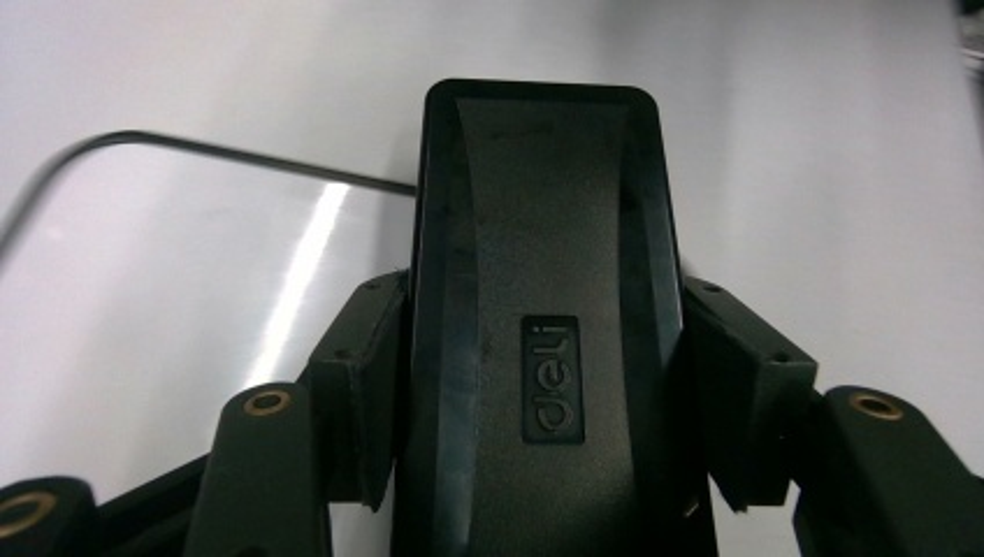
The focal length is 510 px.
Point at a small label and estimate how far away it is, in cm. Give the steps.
Position in the image: (551, 344)
Opposite edges: (553, 316), (553, 442)
Size in the image = 442 − 316 = 126 px
Real size ≈ 1.9 cm
Depth = focal length × real size ÷ size in the image = 510 × 1.9 ÷ 126 = 7.7 cm
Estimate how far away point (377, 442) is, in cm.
6.9
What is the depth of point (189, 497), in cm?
5.4
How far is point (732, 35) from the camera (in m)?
0.161
